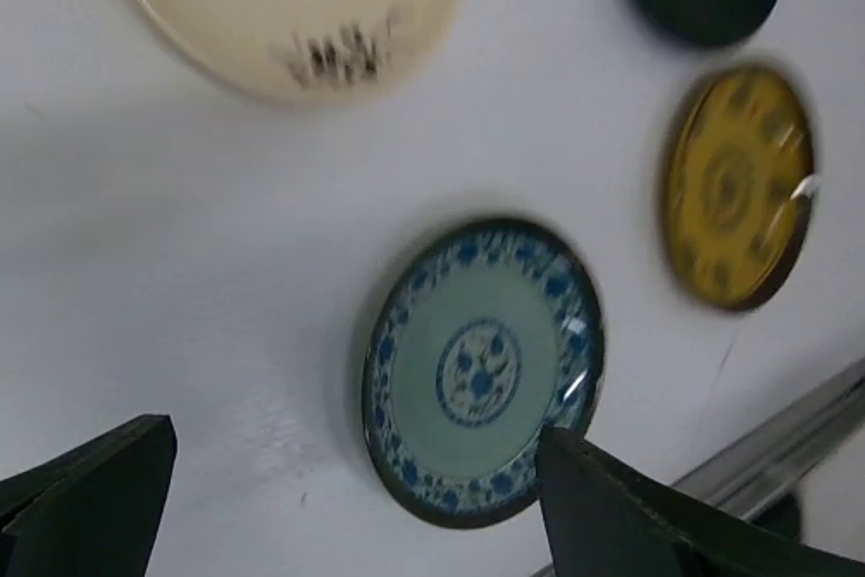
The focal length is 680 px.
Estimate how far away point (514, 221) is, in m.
0.318
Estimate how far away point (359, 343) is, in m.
0.295
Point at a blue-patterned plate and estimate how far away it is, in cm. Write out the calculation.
Pixel: (486, 345)
Edges: (432, 522), (532, 225)
Span in pixels = sqrt((532 - 432)^2 + (522 - 225)^2) = 313 px
True span ≈ 15.0 cm
Depth = focal length * true span / span in pixels = 680 * 15.0 / 313 = 32.6 cm
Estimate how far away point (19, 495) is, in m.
0.097
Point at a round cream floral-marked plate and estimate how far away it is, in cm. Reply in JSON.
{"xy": [298, 23], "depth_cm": 25.6}
